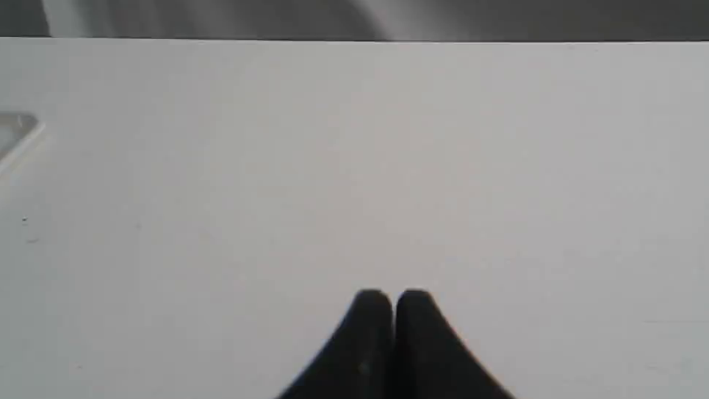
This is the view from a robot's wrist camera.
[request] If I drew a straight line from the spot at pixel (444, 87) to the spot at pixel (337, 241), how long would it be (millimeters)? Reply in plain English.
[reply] distance from the spot at pixel (444, 87) to the spot at pixel (337, 241) is roughly 246 mm
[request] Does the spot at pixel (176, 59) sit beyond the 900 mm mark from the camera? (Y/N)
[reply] N
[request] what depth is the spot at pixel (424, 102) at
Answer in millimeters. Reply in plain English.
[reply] The picture puts the spot at pixel (424, 102) at a depth of 576 mm.
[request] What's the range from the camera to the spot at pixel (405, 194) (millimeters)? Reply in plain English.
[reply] The spot at pixel (405, 194) appears at a camera distance of 460 mm.
